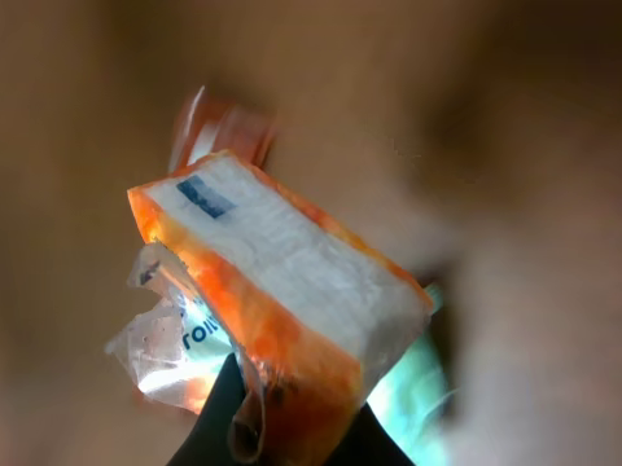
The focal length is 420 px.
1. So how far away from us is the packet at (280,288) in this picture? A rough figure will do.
0.08 meters.
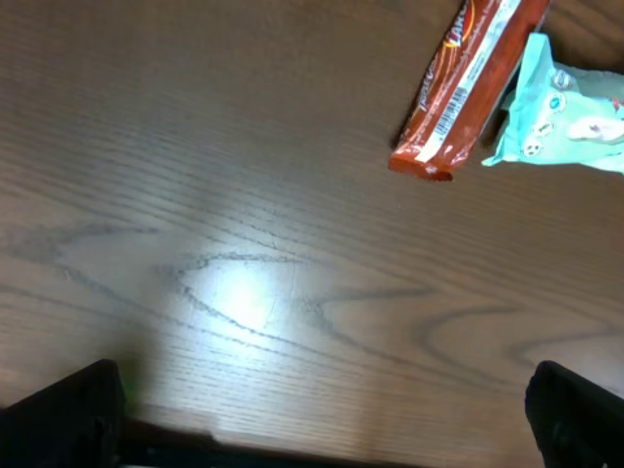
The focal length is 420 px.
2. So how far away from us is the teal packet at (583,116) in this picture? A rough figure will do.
0.25 meters.
